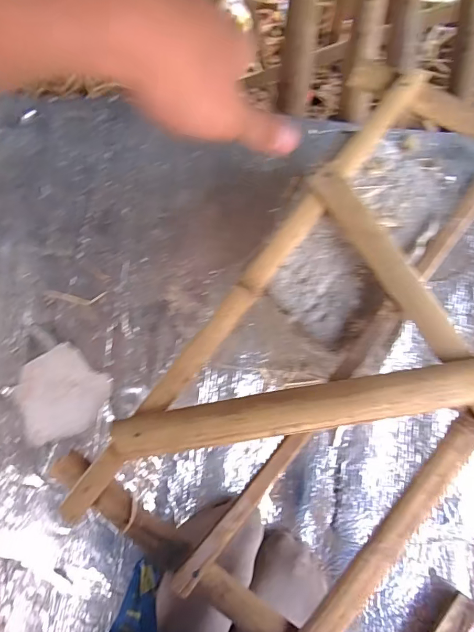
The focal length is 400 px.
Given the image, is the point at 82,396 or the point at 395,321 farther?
the point at 82,396

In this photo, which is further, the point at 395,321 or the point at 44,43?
the point at 395,321

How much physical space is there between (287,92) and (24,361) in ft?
1.475

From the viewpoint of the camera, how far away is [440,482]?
326 mm

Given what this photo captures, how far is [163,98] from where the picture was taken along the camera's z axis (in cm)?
18.2

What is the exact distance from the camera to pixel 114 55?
0.529 feet

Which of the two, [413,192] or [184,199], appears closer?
[413,192]

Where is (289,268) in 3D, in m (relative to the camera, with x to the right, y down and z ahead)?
(0.049, -0.044, 0.377)

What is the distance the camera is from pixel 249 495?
33.8cm

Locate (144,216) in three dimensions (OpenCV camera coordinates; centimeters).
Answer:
(-10.6, -11.4, 47.7)

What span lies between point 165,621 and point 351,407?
0.900ft

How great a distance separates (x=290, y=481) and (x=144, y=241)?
32.0cm

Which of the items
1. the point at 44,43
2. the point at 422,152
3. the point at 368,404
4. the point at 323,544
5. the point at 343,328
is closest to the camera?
the point at 44,43

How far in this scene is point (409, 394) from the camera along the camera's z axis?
0.325m

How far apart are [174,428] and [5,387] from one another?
0.242 m

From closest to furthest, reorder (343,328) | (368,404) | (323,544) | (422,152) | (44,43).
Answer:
(44,43) → (368,404) → (343,328) → (323,544) → (422,152)

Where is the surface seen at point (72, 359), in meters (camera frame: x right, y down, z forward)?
(-0.185, 0.050, 0.461)

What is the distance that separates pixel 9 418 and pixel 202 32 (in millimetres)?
437

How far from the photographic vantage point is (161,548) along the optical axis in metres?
0.348

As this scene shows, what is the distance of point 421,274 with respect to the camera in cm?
35.8

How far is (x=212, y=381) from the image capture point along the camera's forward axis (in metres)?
0.448

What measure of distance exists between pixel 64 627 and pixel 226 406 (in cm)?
32.1

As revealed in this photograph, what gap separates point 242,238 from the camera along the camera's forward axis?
47.2cm
